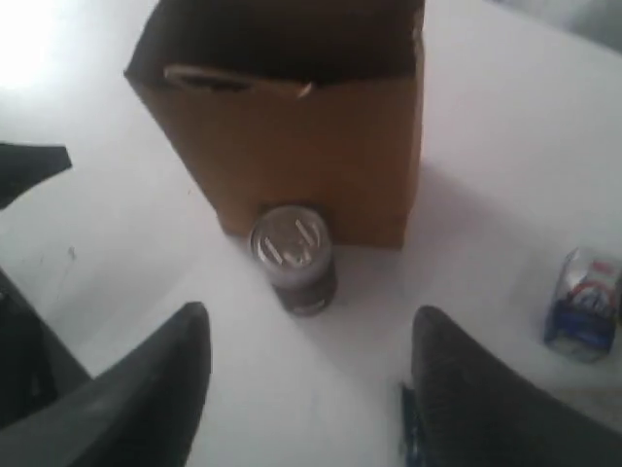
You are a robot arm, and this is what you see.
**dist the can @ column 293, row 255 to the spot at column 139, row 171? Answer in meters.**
They're about 0.315 meters apart.

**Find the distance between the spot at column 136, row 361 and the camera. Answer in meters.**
Approximately 0.087 meters.

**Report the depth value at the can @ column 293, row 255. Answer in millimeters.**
411 millimeters, roughly.

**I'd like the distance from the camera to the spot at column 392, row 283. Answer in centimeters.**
It's 51.6 centimeters away.

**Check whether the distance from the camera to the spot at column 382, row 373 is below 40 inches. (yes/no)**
Yes

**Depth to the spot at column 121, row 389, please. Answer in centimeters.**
7.8 centimeters.

